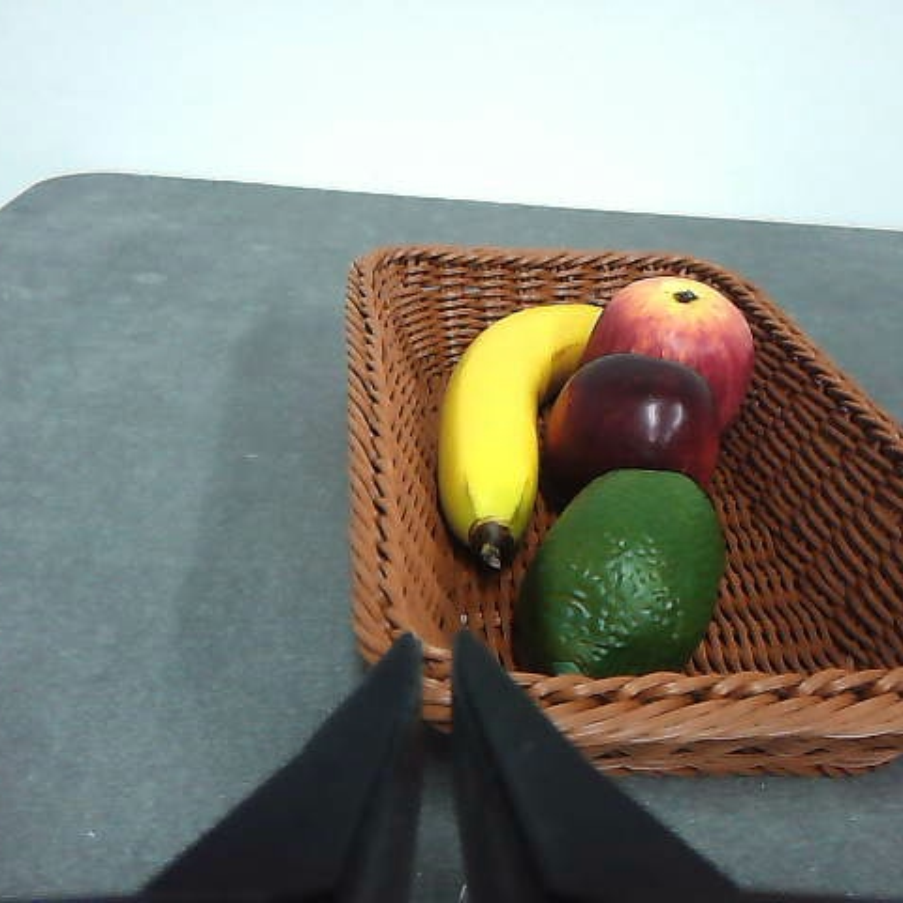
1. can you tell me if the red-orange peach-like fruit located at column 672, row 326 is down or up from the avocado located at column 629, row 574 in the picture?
up
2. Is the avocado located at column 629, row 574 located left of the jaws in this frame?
nope
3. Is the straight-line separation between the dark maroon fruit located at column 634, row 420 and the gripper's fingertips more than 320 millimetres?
nope
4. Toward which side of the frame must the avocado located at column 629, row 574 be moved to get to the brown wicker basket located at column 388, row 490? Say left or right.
left
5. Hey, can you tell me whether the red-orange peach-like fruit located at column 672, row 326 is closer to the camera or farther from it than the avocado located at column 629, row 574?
farther
